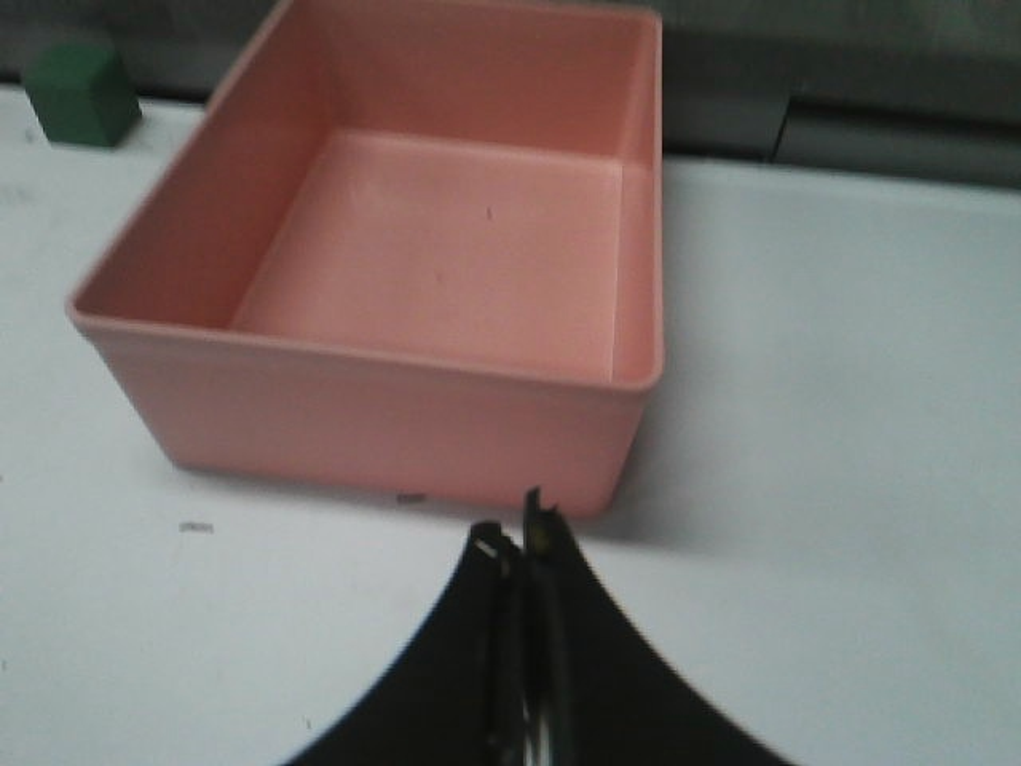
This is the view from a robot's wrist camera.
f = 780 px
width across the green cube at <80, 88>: 6.6cm
